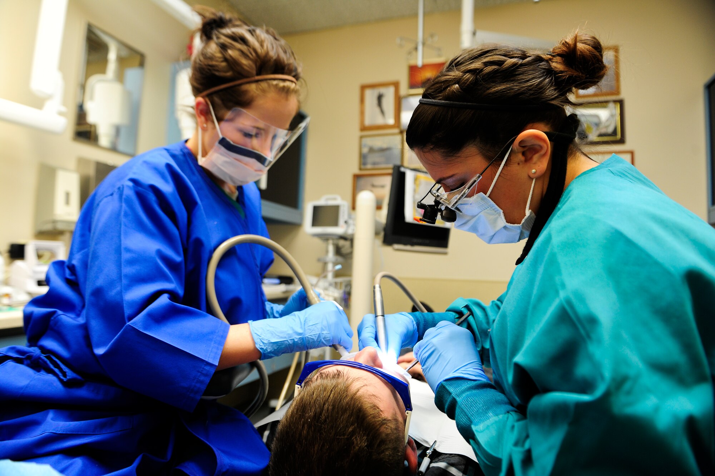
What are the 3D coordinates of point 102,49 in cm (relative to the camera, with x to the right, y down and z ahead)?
(-137, -102, 228)

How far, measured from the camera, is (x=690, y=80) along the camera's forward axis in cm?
277

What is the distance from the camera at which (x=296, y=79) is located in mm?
1323

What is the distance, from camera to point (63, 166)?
2076 millimetres

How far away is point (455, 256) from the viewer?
10.2ft

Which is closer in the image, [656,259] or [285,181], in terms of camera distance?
[656,259]

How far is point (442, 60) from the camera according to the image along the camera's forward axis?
3.09 m

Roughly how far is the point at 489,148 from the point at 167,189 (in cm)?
76

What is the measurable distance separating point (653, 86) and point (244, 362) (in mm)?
3185

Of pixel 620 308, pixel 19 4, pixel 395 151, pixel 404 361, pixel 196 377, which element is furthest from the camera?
pixel 395 151

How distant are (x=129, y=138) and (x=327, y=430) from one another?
2.27 meters

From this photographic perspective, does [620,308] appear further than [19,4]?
No

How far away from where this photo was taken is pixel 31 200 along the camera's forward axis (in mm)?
1941

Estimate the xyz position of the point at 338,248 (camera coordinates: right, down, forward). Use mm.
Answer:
(-150, 84, 3320)

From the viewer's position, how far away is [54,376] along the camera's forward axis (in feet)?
2.99

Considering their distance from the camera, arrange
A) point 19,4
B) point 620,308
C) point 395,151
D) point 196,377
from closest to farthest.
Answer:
point 620,308
point 196,377
point 19,4
point 395,151

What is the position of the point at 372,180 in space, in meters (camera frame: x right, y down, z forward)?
(0.12, -0.45, 3.34)

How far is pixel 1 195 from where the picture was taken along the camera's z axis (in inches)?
72.0

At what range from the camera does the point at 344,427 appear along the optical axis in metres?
0.80

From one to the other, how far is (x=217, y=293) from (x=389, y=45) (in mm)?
2917

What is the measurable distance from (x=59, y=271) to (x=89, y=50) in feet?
5.61

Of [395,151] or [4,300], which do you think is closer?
[4,300]

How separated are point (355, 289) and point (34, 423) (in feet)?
4.12
